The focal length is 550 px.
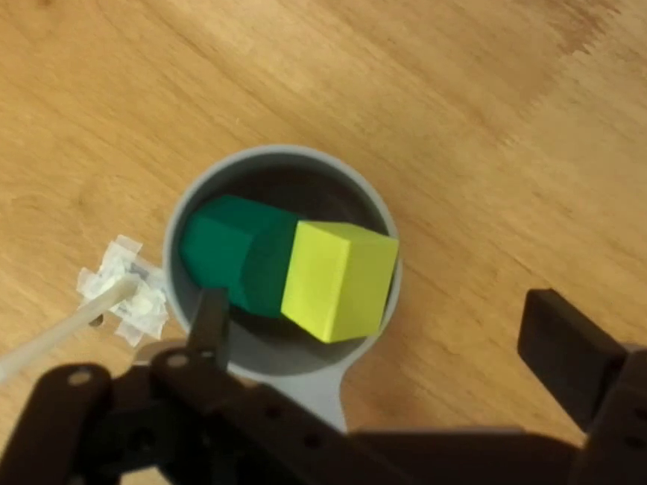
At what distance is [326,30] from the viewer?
0.792 ft

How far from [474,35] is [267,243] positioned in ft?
0.430

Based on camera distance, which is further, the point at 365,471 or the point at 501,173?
the point at 501,173

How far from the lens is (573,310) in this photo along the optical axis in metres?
0.145

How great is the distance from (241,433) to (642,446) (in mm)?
61

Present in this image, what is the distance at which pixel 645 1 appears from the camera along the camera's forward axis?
237 mm

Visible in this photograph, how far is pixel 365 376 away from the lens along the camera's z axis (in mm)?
260

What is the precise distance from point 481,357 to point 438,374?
2.0cm

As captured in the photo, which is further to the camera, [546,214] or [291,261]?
[546,214]

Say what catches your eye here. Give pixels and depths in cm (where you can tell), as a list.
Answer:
- green cube [231,248]: 18.9 cm
- tilted yellow cube [340,281]: 17.8 cm
- cup [309,390]

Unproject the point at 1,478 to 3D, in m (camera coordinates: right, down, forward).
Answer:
(-0.048, 0.036, 0.078)

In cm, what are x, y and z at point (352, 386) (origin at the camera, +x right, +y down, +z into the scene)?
(1.3, 6.8, 26.1)

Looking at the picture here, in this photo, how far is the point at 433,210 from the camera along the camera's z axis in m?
0.250

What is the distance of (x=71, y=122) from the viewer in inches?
9.80

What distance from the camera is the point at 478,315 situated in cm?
25.5

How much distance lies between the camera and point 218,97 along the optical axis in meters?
0.246

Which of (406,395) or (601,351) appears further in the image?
(406,395)

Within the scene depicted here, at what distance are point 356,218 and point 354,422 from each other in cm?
9.9
